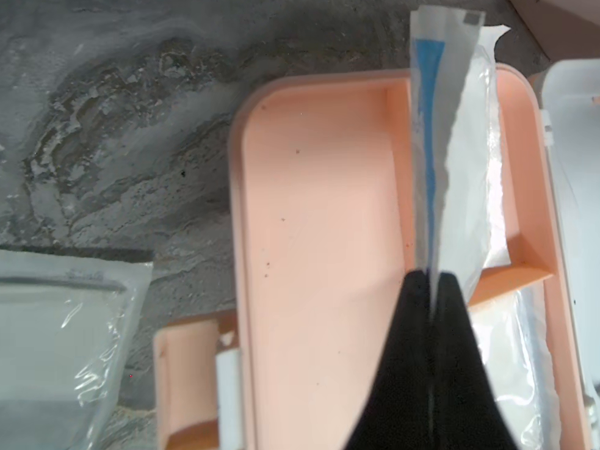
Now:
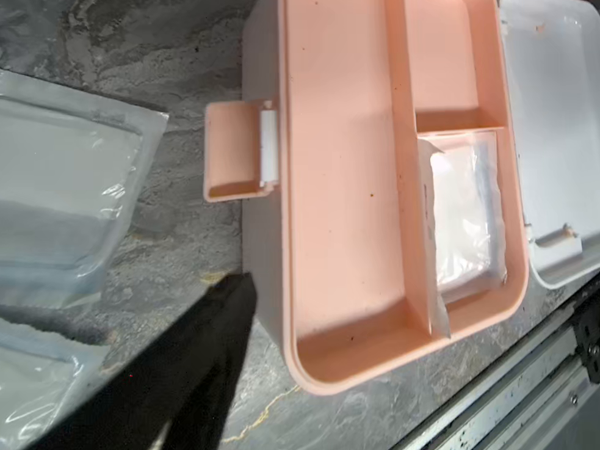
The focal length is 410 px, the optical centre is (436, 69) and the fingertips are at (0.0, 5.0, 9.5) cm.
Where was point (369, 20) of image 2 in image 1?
[369, 151]
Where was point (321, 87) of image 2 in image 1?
[308, 266]
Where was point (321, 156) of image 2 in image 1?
[313, 359]
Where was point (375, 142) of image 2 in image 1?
[383, 319]
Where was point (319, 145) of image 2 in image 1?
[309, 344]
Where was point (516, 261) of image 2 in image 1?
[574, 448]
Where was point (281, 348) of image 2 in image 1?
out of view
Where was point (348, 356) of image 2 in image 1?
out of view
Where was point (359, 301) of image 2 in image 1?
out of view
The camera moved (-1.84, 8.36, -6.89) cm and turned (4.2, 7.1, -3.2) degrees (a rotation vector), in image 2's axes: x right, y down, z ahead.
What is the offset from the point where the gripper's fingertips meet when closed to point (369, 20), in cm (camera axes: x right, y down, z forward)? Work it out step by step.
In image 1: (369, 151)
Lens distortion: small
Without the rotation = (369, 151) rotated by (-4.2, -7.1, 3.2) degrees = (308, 180)
Parallax in y = 180 - 20 = 160 px
Pixels from centre = 180 - 69 = 111 px
Depth = (focal length × move down - pixels from centre × move ahead) / parallax = (410 × 8.36 - 111 × (-6.89)) / 160 = (3427.6 - (-764.79)) / 160 = 4192.39 / 160 = 26.2 cm
Right of the camera ≈ -4.2 cm
Down from the camera ≈ -2.9 cm
Offset = (right, down, depth) - fingertips = (-4.2, -2.9, 26.2) - (0.0, 5.0, 9.5) = (-4.2, -7.9, 16.7) cm
Between the fingers? no
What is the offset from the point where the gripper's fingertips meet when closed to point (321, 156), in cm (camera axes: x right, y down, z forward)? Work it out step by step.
In image 1: (313, 359)
Lens distortion: small
Without the rotation = (313, 359) rotated by (-4.2, -7.1, 3.2) degrees = (227, 414)
Parallax in y = 414 - 156 = 258 px
Pixels from centre = 414 - 69 = 345 px
Depth = (focal length × move down - pixels from centre × move ahead) / parallax = (410 × 8.36 - 345 × (-6.89)) / 258 = (3427.6 - (-2377.05)) / 258 = 5804.65 / 258 = 22.5 cm
Right of the camera ≈ -6.3 cm
Down from the camera ≈ 4.5 cm
Offset = (right, down, depth) - fingertips = (-6.3, 4.5, 22.5) - (0.0, 5.0, 9.5) = (-6.3, -0.5, 13.0) cm
Between the fingers? no
